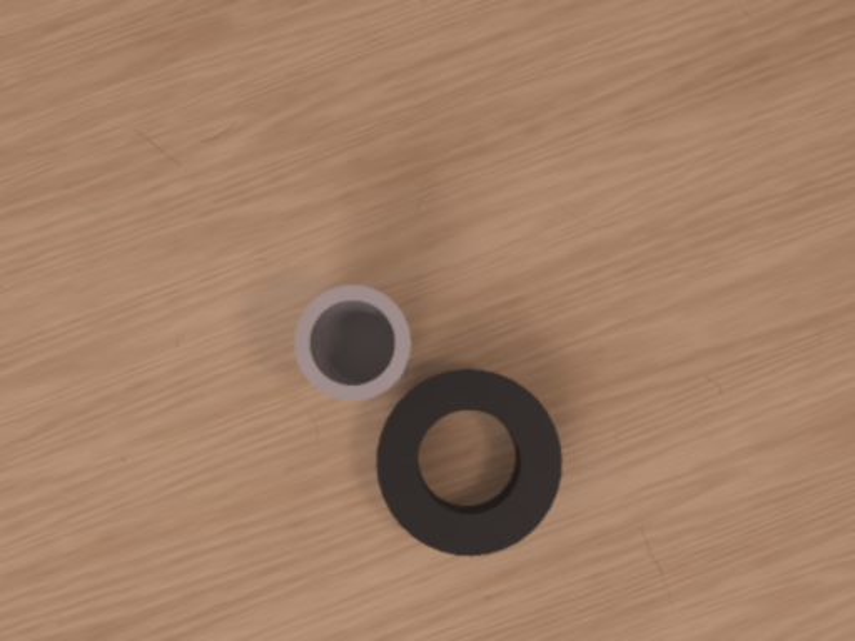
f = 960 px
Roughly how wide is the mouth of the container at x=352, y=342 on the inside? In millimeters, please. 24
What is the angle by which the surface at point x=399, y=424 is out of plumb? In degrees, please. 90
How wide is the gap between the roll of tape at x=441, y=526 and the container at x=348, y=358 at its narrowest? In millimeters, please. 5
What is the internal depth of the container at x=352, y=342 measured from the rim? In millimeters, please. 41
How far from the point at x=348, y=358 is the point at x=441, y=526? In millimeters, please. 62
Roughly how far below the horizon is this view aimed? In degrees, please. 87
